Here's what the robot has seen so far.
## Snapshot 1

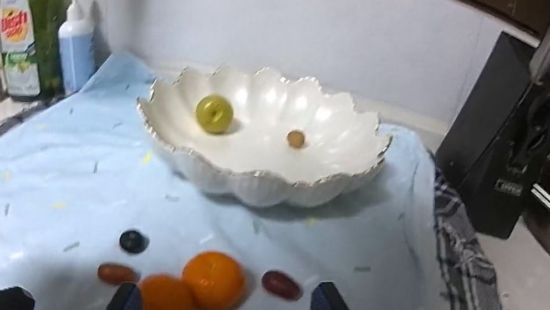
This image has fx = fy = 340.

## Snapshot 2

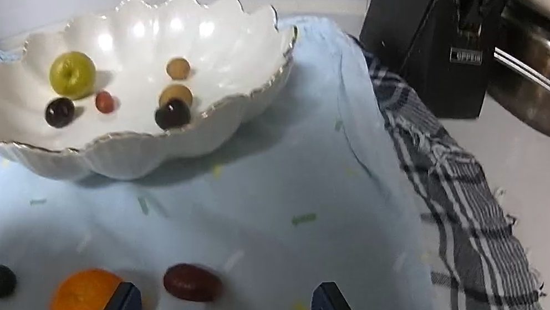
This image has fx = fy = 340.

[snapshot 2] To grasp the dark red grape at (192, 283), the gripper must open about 2.0cm.
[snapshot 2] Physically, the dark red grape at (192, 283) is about 3.3cm in length.
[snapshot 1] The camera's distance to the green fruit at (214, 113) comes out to 41.0cm.
